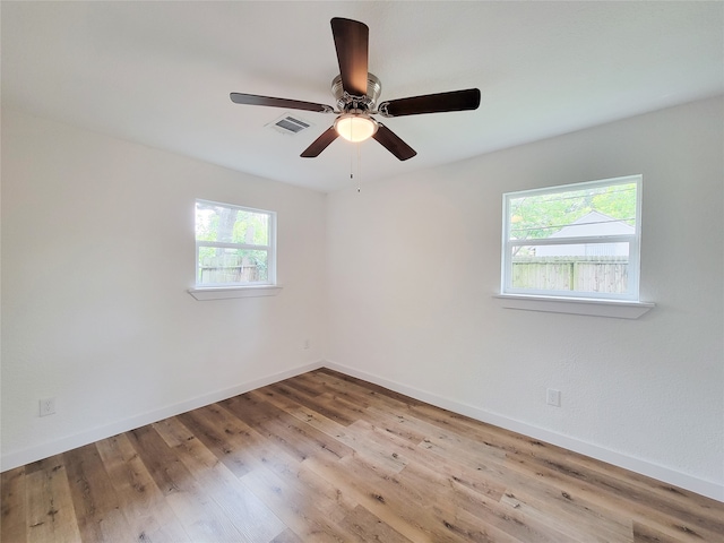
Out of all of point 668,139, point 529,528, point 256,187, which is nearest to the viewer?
point 529,528

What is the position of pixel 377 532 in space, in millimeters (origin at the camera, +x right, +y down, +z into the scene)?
(79, 1345, 1465)

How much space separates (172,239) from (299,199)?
1509 mm

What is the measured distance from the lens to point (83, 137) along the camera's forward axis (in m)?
2.13

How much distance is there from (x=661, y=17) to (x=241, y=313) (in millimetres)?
3511

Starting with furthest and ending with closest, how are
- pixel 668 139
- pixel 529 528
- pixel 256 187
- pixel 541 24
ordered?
pixel 256 187 → pixel 668 139 → pixel 529 528 → pixel 541 24

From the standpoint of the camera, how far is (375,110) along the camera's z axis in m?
1.48

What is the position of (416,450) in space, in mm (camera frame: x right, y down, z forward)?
(410, 1340, 2121)

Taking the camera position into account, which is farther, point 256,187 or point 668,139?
point 256,187

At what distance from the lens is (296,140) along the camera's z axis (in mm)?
2273

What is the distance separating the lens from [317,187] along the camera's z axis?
359cm

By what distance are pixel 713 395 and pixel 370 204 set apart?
119 inches

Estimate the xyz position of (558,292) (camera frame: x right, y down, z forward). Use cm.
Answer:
(155, 17, 225)

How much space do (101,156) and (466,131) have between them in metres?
2.82

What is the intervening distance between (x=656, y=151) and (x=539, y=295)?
118 cm

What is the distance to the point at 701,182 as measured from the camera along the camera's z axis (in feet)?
5.63

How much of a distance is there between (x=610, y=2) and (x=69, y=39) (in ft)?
7.60

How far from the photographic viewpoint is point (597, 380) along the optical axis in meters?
2.03

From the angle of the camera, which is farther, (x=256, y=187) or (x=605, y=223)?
(x=256, y=187)

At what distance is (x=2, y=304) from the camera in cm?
187

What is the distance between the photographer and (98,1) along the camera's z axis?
1.12 metres

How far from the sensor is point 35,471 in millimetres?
1869

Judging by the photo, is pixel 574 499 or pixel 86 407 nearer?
pixel 574 499
